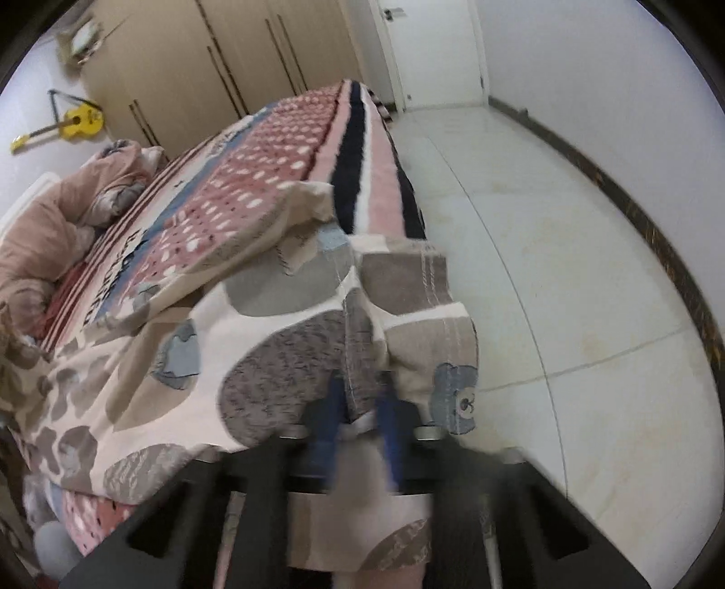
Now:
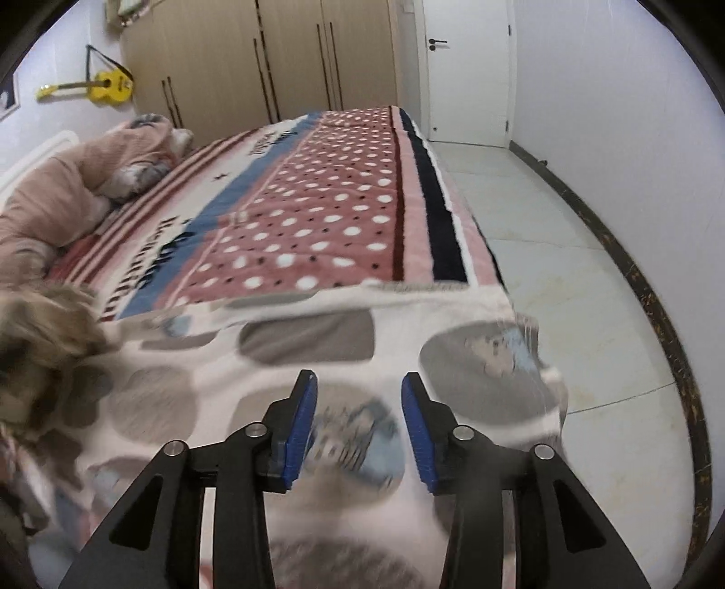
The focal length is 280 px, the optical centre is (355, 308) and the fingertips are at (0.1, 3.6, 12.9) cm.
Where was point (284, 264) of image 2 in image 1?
[191, 248]
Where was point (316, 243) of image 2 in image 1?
[222, 223]
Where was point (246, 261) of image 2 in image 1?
[169, 254]
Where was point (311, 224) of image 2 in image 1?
[225, 207]
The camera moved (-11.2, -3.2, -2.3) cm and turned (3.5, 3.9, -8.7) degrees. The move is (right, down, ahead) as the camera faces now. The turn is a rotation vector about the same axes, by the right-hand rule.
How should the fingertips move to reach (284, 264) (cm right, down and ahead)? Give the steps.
Match in image 1: (191, 248)
Lens distortion: too large to triangulate
Estimated depth: about 27.7 cm
Right of the camera: about -7.3 cm
Down from the camera: about -4.5 cm
From the fingertips = (right, down, depth) - fingertips = (-7.3, -4.5, 27.7) - (0.1, 3.6, 12.9) = (-7.4, -8.1, 14.8) cm
Between the fingers? no
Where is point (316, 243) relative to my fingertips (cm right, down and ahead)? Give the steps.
Match in image 1: (222, 223)
Lens distortion: too large to triangulate
Estimated depth: about 29.9 cm
Right of the camera: about -4.3 cm
Down from the camera: about -7.1 cm
From the fingertips = (right, down, depth) - fingertips = (-4.3, -7.1, 29.9) - (0.1, 3.6, 12.9) = (-4.4, -10.7, 17.0) cm
Between the fingers? no
